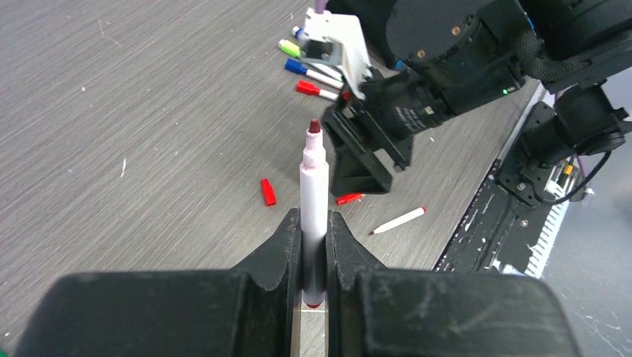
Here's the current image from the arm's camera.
> In the actual world, the spot at pixel x=226, y=257 is how far from the spot at pixel x=257, y=257? I need it in cm.
Approximately 29.9 centimeters
> distance the spot at pixel x=465, y=94 and the spot at pixel x=335, y=268
I need it in cm.
Approximately 21.6 centimeters
> i need the depth for the spot at pixel x=449, y=18
I need it in cm.
Approximately 18.2 centimeters
> How far is the spot at pixel x=226, y=257 from where the picture was taken? I need it in cm.
Approximately 36.8 centimeters
> Estimate how far from the lens the spot at pixel x=257, y=257 is. I need it in cm.
Approximately 8.9 centimeters
> Along the optical axis, what's the offset from the spot at pixel x=516, y=63 to the spot at pixel x=470, y=161? I need it in cm.
Approximately 26.9 centimeters
> Compute the depth difference, the spot at pixel x=465, y=94 minus the spot at pixel x=335, y=268. I need it in cm.
Approximately 16.4 centimeters
